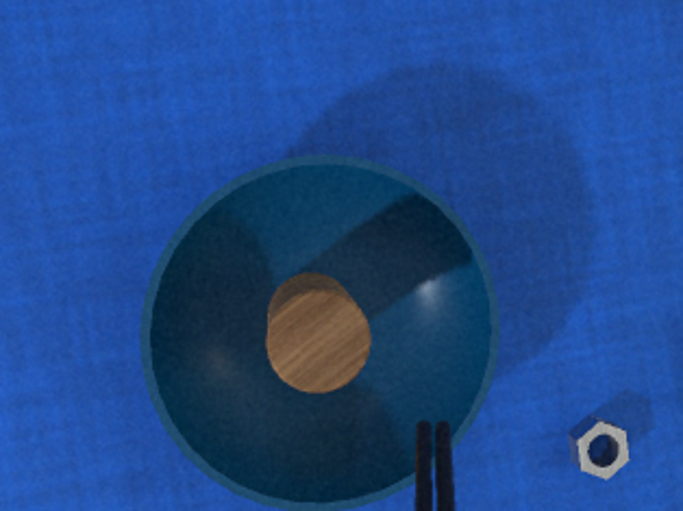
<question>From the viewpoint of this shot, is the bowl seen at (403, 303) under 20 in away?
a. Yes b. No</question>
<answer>a</answer>
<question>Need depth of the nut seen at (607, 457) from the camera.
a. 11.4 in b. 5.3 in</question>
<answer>a</answer>
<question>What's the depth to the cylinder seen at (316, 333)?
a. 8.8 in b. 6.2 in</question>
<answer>a</answer>
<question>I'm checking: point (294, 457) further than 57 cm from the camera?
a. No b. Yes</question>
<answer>a</answer>
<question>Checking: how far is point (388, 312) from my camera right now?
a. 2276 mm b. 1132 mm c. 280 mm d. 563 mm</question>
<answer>c</answer>
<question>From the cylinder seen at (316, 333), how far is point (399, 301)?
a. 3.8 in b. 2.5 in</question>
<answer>b</answer>
